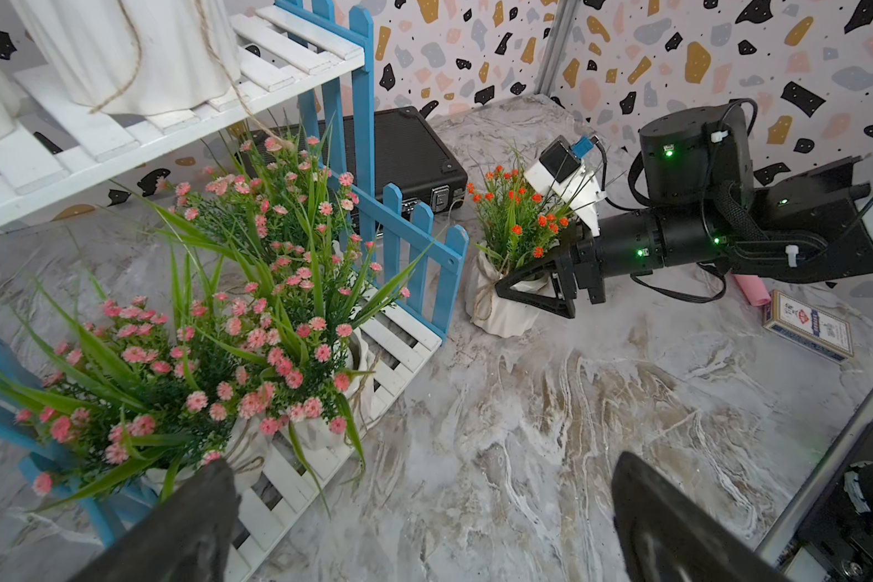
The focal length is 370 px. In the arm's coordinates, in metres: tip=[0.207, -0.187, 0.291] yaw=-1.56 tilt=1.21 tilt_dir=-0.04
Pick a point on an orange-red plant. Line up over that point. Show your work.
Orange-red plant: pixel (513, 221)
Spot straight below the gripper: (383, 575)
Gap right in the picture ≈ 0.107 m
Gap up in the picture ≈ 0.246 m
Picture right, in the arm's axes = (cos(yaw), sin(yaw)) = (cos(-1.56), sin(-1.56)) = (0.011, -1.000)
Picture up, in the arm's axes = (-sin(yaw), cos(yaw)) = (1.000, 0.011)
Move = gap right * picture right + gap up * picture up = 0.107 * (0.011, -1.000) + 0.246 * (1.000, 0.011) = (0.247, -0.104) m
New position = tip + move = (0.207, -0.187) + (0.247, -0.104) = (0.454, -0.291) m
Distance to move = sqrt(0.247^2 + (-0.104)^2) = 0.268 m
Lined up already (within 0.02 m)? 0.268 >= 0.02, so no
